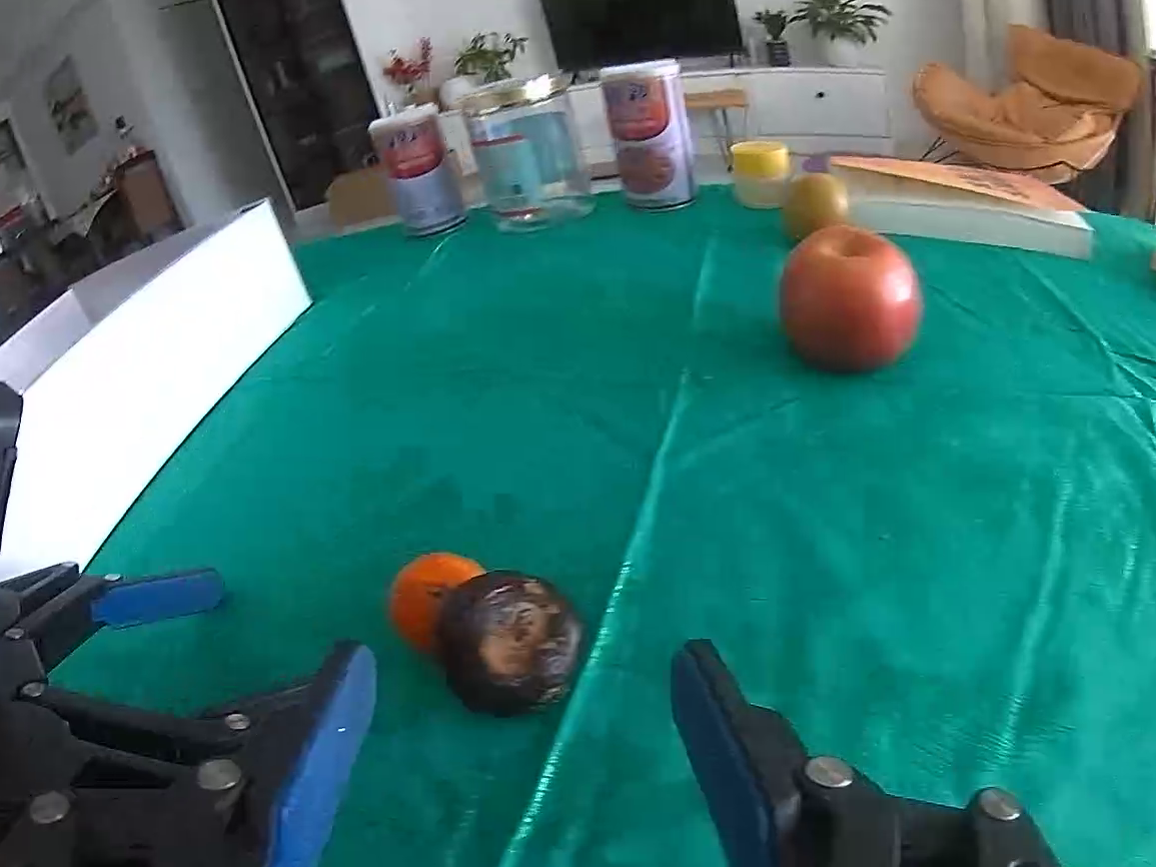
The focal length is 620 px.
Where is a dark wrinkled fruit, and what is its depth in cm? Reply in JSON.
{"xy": [507, 634], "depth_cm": 15.7}
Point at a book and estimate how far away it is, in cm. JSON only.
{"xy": [924, 199], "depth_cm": 31.8}
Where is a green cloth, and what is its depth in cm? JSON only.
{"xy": [1024, 557], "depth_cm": 15.0}
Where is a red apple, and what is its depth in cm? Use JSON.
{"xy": [847, 290], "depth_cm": 21.3}
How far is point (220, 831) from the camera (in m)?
0.06
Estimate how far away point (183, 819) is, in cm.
6.2
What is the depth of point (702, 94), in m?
2.12
